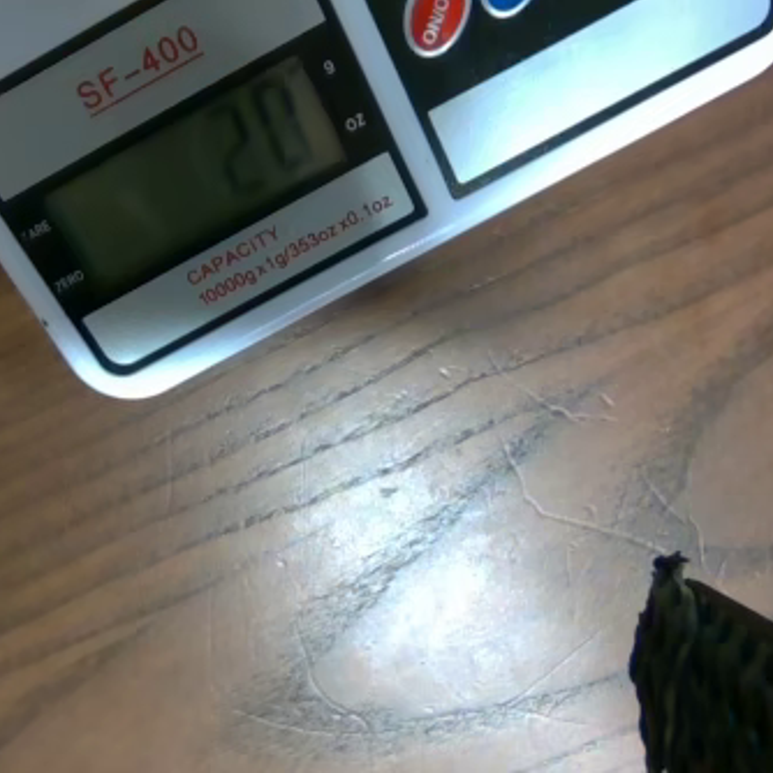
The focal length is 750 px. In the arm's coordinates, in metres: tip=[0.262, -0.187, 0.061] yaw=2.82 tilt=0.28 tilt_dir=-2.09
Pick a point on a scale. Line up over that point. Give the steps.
Scale: at (221, 116)
Where the gripper would land: (266, 448)
Gap right in the image ≈ -0.009 m
Gap up in the image ≈ 0.068 m
Image right, in the arm's axes = (cos(yaw), sin(yaw)) = (cos(2.82), sin(2.82)) = (-0.949, 0.316)
Image up, in the arm's axes = (-sin(yaw), cos(yaw)) = (-0.316, -0.949)
Move = gap right × image right + gap up × image up = -0.009 × (-0.949, 0.316) + 0.068 × (-0.316, -0.949) = (-0.013, -0.067) m
New position = tip + move = (0.262, -0.187) + (-0.013, -0.067) = (0.249, -0.254) m
Distance to move = √((-0.013)² + (-0.067)²) = 0.068 m
Lined up before the move (within 0.02 m)? 0.068 ≥ 0.02, so no
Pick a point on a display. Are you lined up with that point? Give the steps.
Display: at (149, 207)
Where the gripper would land: (266, 448)
Gap right in the image ≈ -0.021 m
Gap up in the image ≈ 0.052 m
Image right, in the arm's axes = (cos(yaw), sin(yaw)) = (cos(2.82), sin(2.82)) = (-0.949, 0.316)
Image up, in the arm's axes = (-sin(yaw), cos(yaw)) = (-0.316, -0.949)
Move = gap right × image right + gap up × image up = -0.021 × (-0.949, 0.316) + 0.052 × (-0.316, -0.949) = (0.003, -0.056) m
New position = tip + move = (0.262, -0.187) + (0.003, -0.056) = (0.265, -0.243) m
Distance to move = √(0.003² + (-0.056)²) = 0.056 m
Lined up (within 0.02 m)? 0.056 ≥ 0.02, so no
